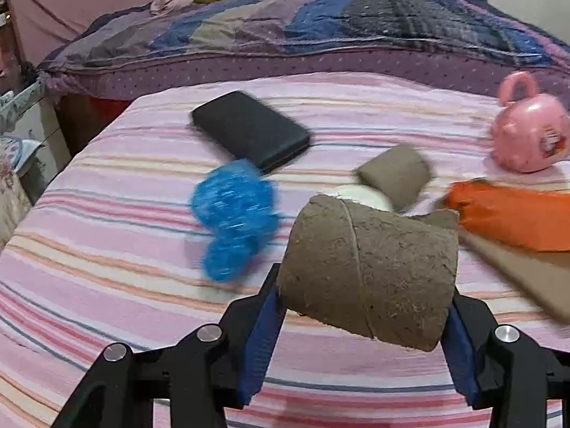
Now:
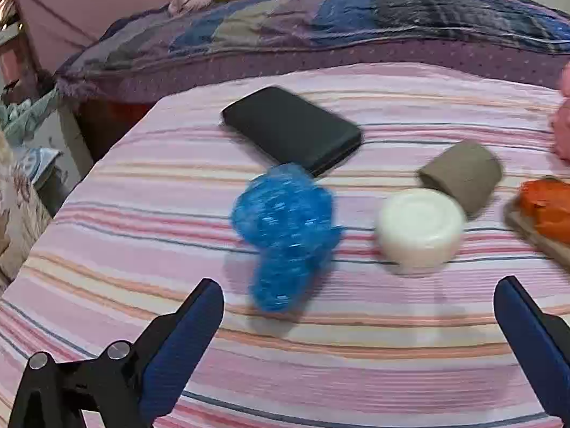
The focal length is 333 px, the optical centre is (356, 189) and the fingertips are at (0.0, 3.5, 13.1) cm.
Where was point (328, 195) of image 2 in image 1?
[271, 187]
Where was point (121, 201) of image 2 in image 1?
[98, 189]
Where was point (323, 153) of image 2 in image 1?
[275, 152]
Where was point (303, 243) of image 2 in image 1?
[245, 224]
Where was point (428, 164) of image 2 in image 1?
[365, 164]
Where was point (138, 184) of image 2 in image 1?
[113, 175]
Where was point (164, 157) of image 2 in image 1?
[137, 151]
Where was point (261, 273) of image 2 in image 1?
[210, 250]
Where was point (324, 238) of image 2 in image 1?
[264, 222]
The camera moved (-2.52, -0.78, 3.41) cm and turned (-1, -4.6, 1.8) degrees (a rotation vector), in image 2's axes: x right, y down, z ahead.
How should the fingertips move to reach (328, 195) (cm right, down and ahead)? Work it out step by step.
In image 1: (271, 187)
Lens distortion: too large to triangulate
Depth: about 20.4 cm
Right of the camera = (x - centre x) * depth / focal length = (328 - 356) * 20.4 / 333 = -1.7 cm
Down from the camera = (y - centre y) * depth / focal length = (195 - 189) * 20.4 / 333 = 0.4 cm
From the fingertips = (right, down, depth) - fingertips = (-1.7, 0.4, 20.4) - (0.0, 3.5, 13.1) = (-1.7, -3.1, 7.3) cm
Between the fingers? no
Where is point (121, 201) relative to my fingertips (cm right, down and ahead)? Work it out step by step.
In image 1: (98, 189)
Lens distortion: too large to triangulate
Depth: about 25.0 cm
Right of the camera: about -21.6 cm
Down from the camera: about 1.1 cm
From the fingertips = (right, down, depth) - fingertips = (-21.6, 1.1, 25.0) - (0.0, 3.5, 13.1) = (-21.6, -2.4, 11.9) cm
Between the fingers? no
